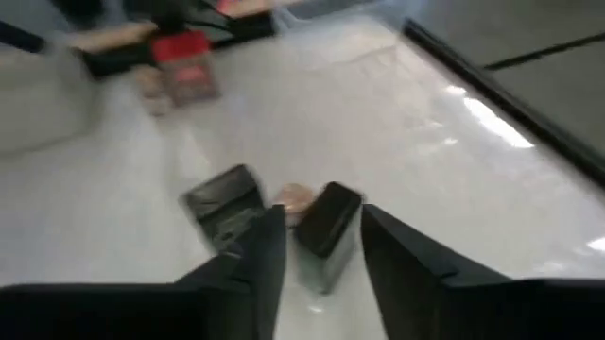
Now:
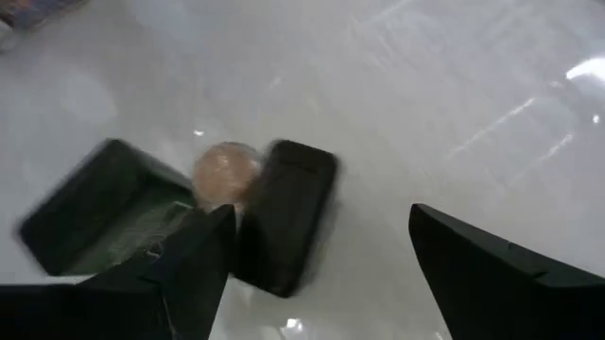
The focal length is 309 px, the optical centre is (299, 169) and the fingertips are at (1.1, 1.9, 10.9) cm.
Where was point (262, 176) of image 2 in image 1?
[314, 202]
